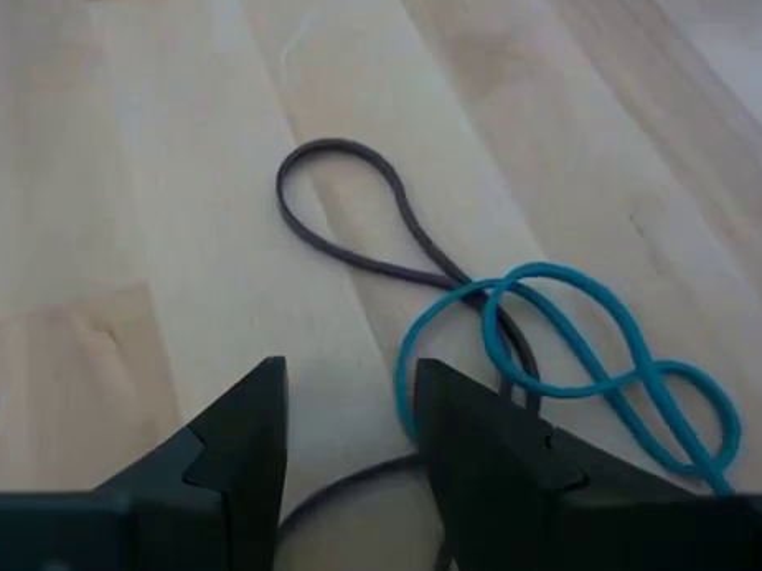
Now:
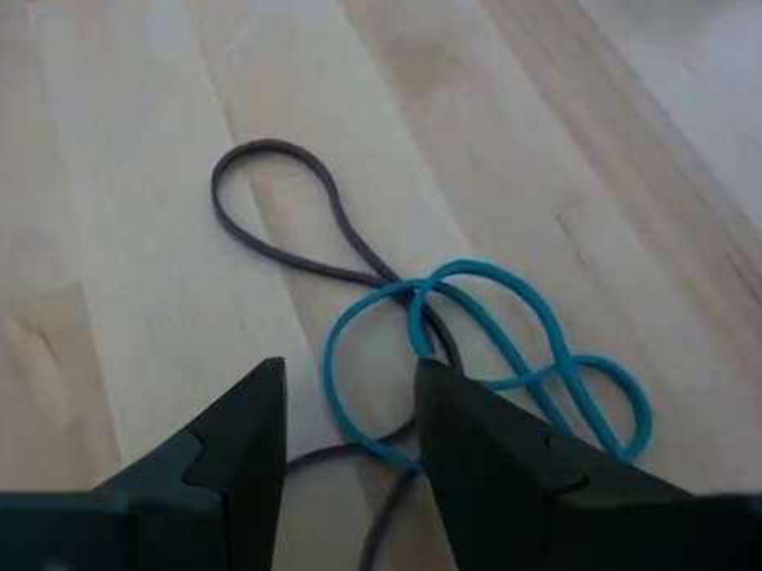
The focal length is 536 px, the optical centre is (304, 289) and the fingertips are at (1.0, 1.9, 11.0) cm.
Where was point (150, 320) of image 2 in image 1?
[218, 321]
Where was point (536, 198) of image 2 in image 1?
[608, 196]
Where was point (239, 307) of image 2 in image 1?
[308, 309]
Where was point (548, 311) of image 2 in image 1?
[626, 315]
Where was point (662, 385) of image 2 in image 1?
[750, 392]
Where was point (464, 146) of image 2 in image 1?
[532, 143]
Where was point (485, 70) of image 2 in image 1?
[552, 65]
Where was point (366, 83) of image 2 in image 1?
[429, 80]
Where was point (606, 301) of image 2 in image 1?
[687, 304]
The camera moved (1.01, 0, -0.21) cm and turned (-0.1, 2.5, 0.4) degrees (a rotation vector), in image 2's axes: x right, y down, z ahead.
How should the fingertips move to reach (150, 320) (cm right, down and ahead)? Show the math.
Match in image 1: (218, 321)
Lens distortion: small
With the camera's turn undone = (218, 321) rotated by (0.1, -2.5, -0.4) degrees = (194, 321)
Disparity in x = 194 - 150 = 44 px
Pixels from centre = 194 - 304 = -110 px
Depth = (focal length * move right - pixels from centre * move ahead) / disparity = (536 * 1.01 - (-110) * (-0.21)) / 44 = (541.36 - 23.1) / 44 = 518.26 / 44 = 11.8 cm
Right of the camera = (x - centre x) * depth / focal length = (150 - 304) * 11.8 / 536 = -3.4 cm
Down from the camera = (y - centre y) * depth / focal length = (320 - 289) * 11.8 / 536 = 0.7 cm
From the fingertips = (right, down, depth) - fingertips = (-3.4, 0.7, 11.8) - (1.0, 1.9, 11.0) = (-4.4, -1.2, 0.8) cm
Between the fingers? maybe
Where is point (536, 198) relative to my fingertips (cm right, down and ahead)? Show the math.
Match in image 1: (608, 196)
Lens distortion: small
With the camera's turn undone = (608, 196) rotated by (0.1, -2.5, -0.4) degrees = (577, 195)
Disparity in x = 577 - 536 = 41 px
Pixels from centre = 577 - 304 = 273 px
Depth = (focal length * move right - pixels from centre * move ahead) / disparity = (536 * 1.01 - 273 * (-0.21)) / 41 = (541.36 - (-57.33)) / 41 = 598.69 / 41 = 14.6 cm
Right of the camera = (x - centre x) * depth / focal length = (536 - 304) * 14.6 / 536 = 6.3 cm
Down from the camera = (y - centre y) * depth / focal length = (198 - 289) * 14.6 / 536 = -2.5 cm
From the fingertips = (right, down, depth) - fingertips = (6.3, -2.5, 14.6) - (1.0, 1.9, 11.0) = (5.3, -4.4, 3.6) cm
Between the fingers? no
